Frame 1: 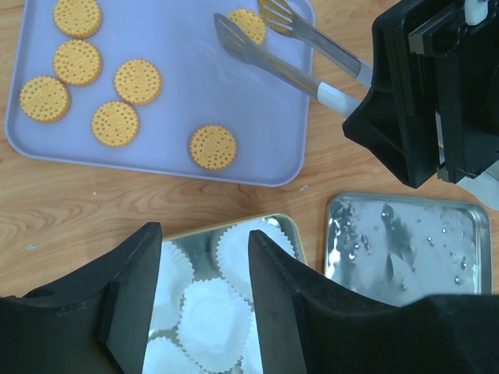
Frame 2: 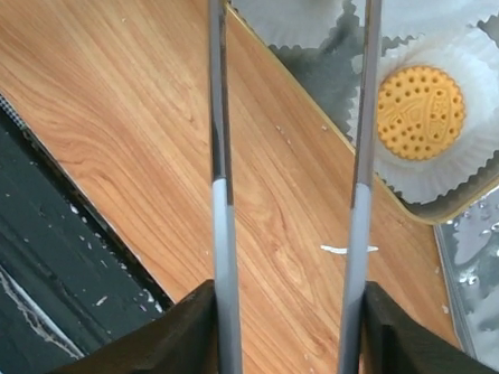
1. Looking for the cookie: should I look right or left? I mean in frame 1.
left
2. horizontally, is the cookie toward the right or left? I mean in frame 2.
right
